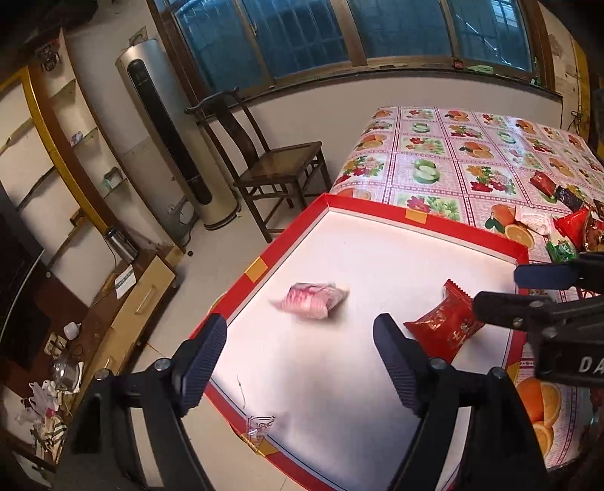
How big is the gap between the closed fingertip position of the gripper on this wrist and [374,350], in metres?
0.087

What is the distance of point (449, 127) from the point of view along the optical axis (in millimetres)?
443

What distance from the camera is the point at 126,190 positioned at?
1.329 meters

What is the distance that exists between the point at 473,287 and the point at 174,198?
6.880 ft

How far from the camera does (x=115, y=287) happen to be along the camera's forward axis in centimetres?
119.9

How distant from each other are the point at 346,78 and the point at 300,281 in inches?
54.39

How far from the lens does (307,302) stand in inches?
7.41

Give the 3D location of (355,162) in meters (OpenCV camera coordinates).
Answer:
(0.105, -0.175, 0.413)

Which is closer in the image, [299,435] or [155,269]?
[299,435]

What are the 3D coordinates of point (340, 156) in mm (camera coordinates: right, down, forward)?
(277, -667, 1488)

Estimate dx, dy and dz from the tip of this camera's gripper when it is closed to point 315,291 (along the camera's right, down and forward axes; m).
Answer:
(0.012, -0.004, 0.059)

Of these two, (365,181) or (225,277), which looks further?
(225,277)

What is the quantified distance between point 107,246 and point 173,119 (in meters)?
1.050

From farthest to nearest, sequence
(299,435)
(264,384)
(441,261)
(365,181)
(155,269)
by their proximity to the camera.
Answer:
(155,269) → (365,181) → (441,261) → (264,384) → (299,435)

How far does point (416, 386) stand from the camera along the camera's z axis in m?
0.061

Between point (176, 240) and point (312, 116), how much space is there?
1466 mm

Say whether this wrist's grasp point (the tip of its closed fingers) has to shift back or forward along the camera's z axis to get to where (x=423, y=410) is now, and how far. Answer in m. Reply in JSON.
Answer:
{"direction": "back", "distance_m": 0.076}

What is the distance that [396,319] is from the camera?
185mm

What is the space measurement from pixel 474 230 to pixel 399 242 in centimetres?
8.7

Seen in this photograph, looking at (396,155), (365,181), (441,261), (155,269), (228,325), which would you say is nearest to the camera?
(441,261)

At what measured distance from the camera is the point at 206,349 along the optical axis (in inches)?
3.31

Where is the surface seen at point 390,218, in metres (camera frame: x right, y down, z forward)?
(0.106, -0.041, 0.255)

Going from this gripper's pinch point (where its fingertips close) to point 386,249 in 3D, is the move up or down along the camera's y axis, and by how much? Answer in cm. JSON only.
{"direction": "up", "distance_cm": 3.9}

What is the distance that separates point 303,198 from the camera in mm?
1173

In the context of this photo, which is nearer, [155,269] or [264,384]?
[264,384]

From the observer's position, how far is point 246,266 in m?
1.474

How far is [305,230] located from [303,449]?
0.240 meters
